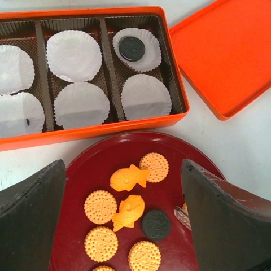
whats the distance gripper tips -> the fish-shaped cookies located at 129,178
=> Something like 226 millimeters.
